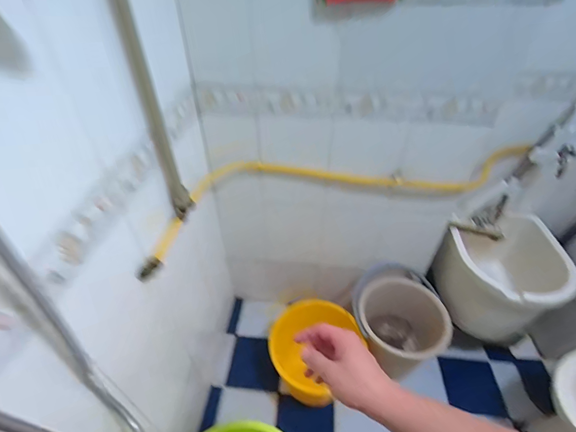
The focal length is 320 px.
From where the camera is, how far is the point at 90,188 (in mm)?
467

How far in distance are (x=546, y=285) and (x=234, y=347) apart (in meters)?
1.185

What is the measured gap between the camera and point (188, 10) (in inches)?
27.27

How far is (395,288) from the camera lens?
1.259 metres

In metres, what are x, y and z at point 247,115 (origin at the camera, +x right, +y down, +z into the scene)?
(-0.108, -0.272, 0.856)

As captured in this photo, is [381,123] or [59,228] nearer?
[59,228]

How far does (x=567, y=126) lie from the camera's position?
87.6 centimetres

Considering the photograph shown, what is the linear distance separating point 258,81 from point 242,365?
103.4cm

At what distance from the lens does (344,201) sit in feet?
3.611

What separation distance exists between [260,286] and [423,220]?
0.698 meters

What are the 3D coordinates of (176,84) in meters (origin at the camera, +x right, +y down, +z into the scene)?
(-0.265, -0.311, 0.753)

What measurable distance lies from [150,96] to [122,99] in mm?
60

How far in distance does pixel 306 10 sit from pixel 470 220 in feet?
3.077

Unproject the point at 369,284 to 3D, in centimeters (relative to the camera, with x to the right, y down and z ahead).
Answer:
(32.9, 27.5, 128.1)

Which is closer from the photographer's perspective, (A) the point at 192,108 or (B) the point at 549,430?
(A) the point at 192,108

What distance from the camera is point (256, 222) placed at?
1177 millimetres

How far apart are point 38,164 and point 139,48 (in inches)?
10.25

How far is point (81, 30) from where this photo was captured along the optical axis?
0.412 m

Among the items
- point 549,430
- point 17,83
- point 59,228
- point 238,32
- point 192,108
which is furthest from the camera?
point 549,430

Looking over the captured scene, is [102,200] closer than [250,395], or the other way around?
[102,200]

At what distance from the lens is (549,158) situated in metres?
0.992

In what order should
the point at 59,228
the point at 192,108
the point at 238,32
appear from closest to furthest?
the point at 59,228 → the point at 238,32 → the point at 192,108

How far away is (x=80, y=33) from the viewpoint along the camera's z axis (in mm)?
411
